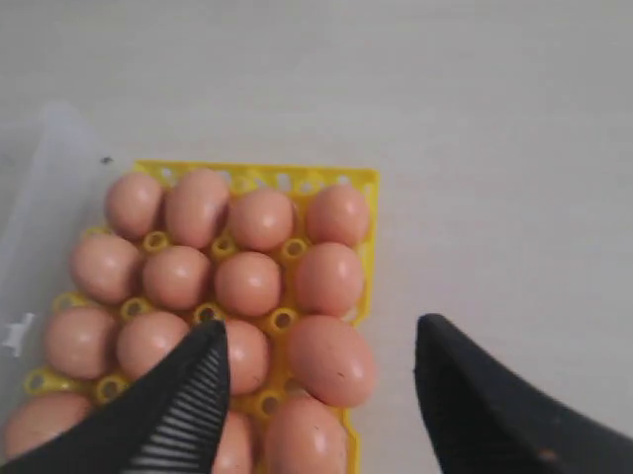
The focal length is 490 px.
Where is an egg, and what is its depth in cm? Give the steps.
Position in the image: (328, 276)
Endpoints: (328, 243), (328, 314)
Size in the image = 314 - 243 = 71 px
True size ≈ 4.2 cm
Distance from the camera = focal length * true size / size in the image = 490 * 4.2 / 71 = 29.0 cm
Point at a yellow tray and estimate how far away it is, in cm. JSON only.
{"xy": [300, 182], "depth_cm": 35.1}
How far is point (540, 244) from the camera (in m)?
0.353
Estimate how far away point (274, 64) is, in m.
0.475
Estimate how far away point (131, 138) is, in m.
0.446
